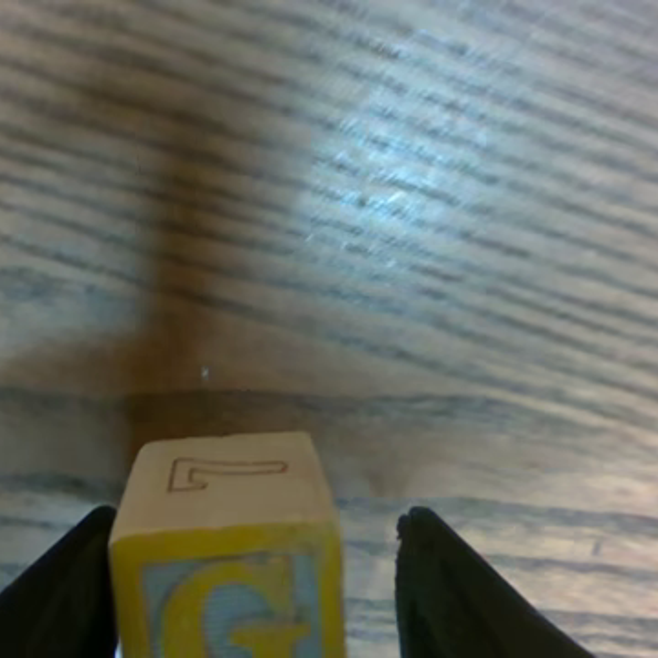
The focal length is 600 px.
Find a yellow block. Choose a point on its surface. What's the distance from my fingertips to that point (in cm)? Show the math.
Where the fingertips would meet: pixel (248, 541), depth ~ 9.5 cm
Yellow block: pixel (225, 541), depth ~ 7.5 cm
Forward = object depth - fingertip depth = 7.5 - 9.5 = -2.0 cm
Right of the fingertips ~ -0.3 cm
Down from the fingertips ~ -0.7 cm
Distance = sqrt(forward**2 + right**2 + down**2) = sqrt((-2.0)**2 + (-0.3)**2 + (-0.7)**2) = 2.1 cm
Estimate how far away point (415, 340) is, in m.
0.102
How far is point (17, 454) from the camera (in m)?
0.103
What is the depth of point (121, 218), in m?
0.096
